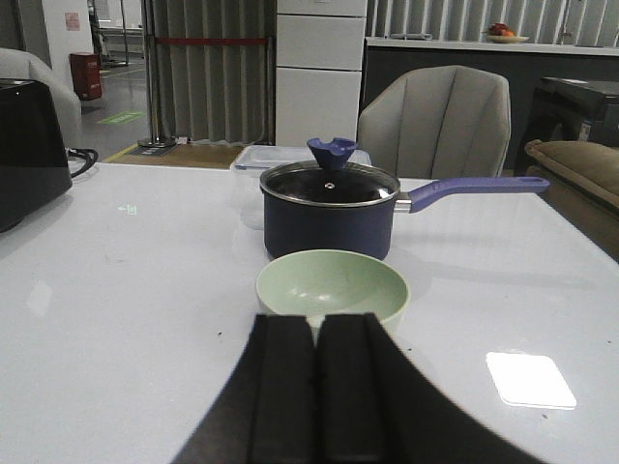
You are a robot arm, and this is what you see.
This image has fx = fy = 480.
Where in the image can you see a green bowl? Format: JSON
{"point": [332, 287]}
Could you estimate how far point (371,291) is from the camera in m? Format: JSON
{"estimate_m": 0.464}
At which pixel can you see a dark navy pot, and how far away, in m? Format: JSON
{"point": [327, 221], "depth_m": 0.518}
Where in the image do you see the tape measure, and how far from the camera (in m)? Format: JSON
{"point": null, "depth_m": null}
